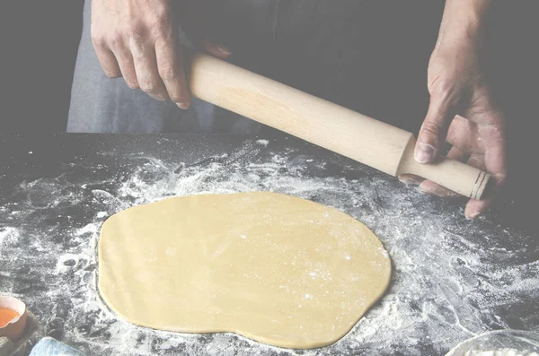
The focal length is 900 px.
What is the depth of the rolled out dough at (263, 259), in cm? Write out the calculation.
Endpoints: (98, 245), (388, 285)
Actual span ≈ 28.4 cm
Span in the image = √((388 - 98)² + (285 - 245)²) = 293 px
Distance from the camera = focal length × actual span / span in the image = 900 × 28.4 / 293 = 87.2 cm
